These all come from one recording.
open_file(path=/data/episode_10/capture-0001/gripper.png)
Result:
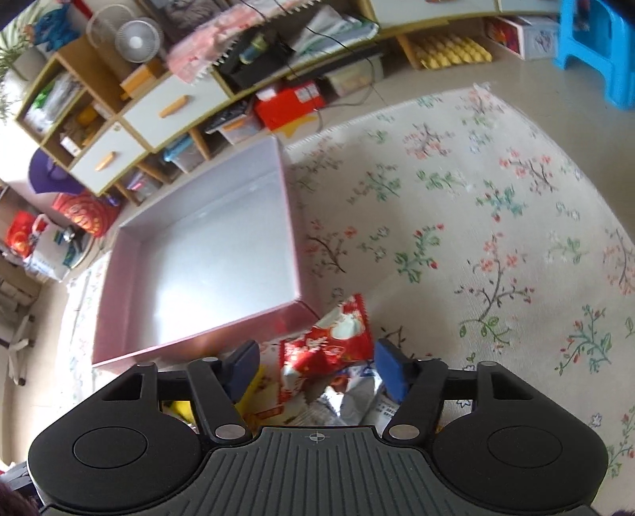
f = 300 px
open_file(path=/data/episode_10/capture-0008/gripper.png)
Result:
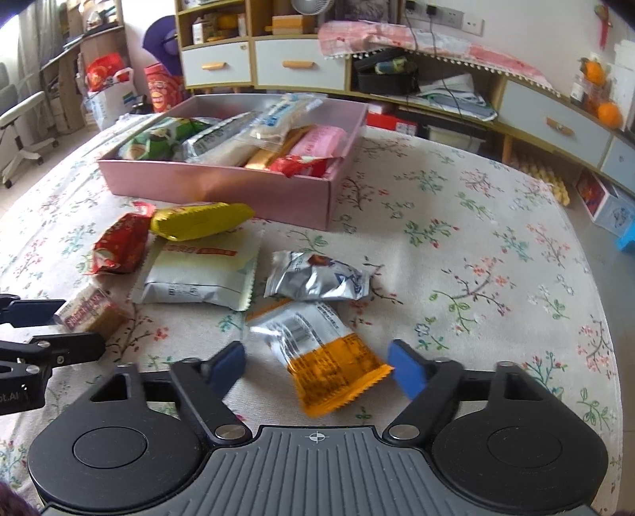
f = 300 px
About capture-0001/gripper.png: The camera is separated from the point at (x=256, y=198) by 31 cm.
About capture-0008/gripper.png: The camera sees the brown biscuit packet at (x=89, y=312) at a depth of 15 cm.
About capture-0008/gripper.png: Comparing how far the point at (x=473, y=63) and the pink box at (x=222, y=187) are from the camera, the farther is the point at (x=473, y=63).
